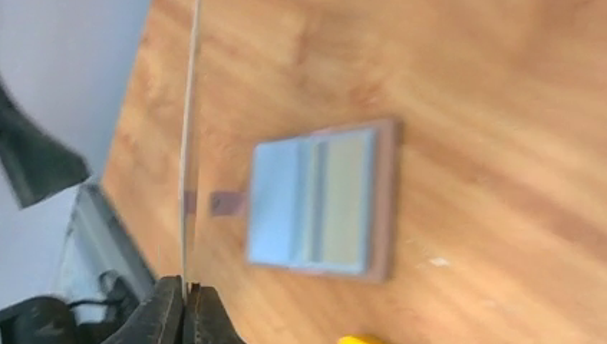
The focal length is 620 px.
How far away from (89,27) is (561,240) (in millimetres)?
632

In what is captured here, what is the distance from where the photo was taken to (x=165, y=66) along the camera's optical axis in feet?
2.228

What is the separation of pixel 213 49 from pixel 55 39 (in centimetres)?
26.7

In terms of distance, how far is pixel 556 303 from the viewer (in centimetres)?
31.0

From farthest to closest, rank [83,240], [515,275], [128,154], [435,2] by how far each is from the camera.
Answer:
[83,240] → [128,154] → [435,2] → [515,275]

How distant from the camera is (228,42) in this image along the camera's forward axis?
0.580m

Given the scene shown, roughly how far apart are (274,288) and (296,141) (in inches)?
4.56

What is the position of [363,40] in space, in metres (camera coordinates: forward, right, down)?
(0.438, 0.039, -0.089)

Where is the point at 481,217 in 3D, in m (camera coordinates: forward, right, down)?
(0.347, 0.094, 0.025)

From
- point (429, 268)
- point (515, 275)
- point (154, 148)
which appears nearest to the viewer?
point (515, 275)

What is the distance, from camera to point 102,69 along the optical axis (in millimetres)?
790

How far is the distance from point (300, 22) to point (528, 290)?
273 millimetres

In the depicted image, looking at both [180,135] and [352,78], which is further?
[180,135]

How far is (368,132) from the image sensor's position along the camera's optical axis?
41.1 centimetres

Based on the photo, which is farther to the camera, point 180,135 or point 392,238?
point 180,135

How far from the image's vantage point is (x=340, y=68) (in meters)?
0.452

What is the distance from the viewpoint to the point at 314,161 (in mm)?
447

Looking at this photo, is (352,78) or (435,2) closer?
(435,2)

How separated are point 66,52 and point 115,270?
11.21 inches

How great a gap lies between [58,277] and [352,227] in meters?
0.642

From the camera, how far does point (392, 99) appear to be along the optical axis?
410mm

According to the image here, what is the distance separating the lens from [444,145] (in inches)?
14.69

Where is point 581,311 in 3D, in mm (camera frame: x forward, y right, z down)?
(300, 127, 65)
